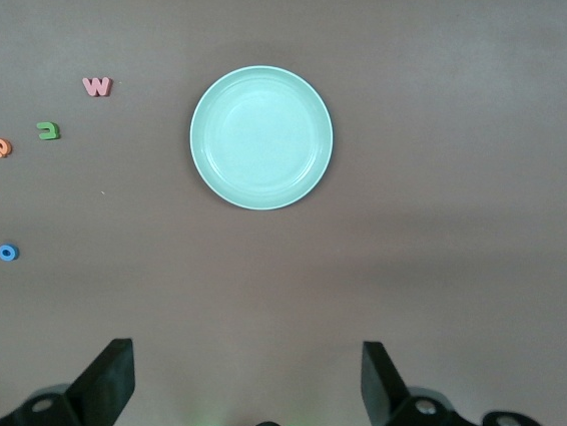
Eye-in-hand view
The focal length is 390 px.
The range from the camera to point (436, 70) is 55.2 cm.
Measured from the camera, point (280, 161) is 56.4 cm away.
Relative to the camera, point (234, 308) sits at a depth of 62.1 cm.
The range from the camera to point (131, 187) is 56.8 cm.
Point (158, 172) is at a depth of 56.5 cm.
